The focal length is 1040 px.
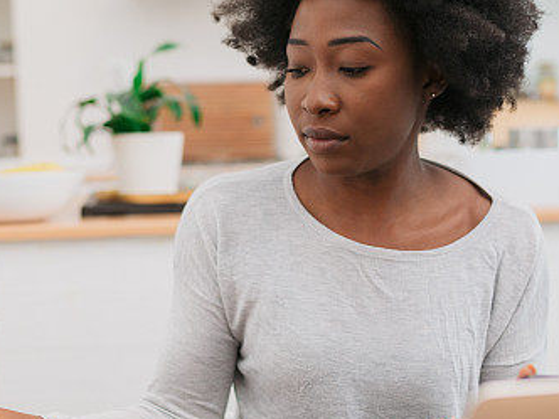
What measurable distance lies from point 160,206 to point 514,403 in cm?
189

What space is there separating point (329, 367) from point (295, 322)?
0.07 m

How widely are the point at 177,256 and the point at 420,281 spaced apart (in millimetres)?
303

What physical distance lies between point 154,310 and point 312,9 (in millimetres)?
1207

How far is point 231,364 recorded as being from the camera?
127cm

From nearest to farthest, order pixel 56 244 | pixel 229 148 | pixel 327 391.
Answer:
pixel 327 391, pixel 56 244, pixel 229 148

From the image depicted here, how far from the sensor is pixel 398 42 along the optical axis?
4.02ft

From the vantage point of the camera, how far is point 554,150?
2487mm

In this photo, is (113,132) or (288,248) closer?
(288,248)

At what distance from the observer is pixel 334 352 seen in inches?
47.1

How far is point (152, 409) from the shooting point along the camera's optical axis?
1.18 m

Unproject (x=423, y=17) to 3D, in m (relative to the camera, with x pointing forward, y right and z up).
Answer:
(1.23, 0.17, 0.22)

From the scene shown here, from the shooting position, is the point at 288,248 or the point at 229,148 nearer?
the point at 288,248

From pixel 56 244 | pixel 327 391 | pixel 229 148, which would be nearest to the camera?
pixel 327 391

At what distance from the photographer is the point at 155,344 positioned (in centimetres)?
228

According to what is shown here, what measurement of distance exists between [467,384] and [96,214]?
1308 millimetres

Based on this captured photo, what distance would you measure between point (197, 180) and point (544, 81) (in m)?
1.59

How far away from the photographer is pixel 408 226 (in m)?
1.28

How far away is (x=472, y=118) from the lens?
55.1 inches

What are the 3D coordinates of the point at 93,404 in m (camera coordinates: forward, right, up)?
(2.26, -0.41, -0.43)

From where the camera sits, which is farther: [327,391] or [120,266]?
[120,266]

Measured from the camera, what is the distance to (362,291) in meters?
1.22

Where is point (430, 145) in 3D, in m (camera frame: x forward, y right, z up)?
(3.38, 0.49, 0.20)
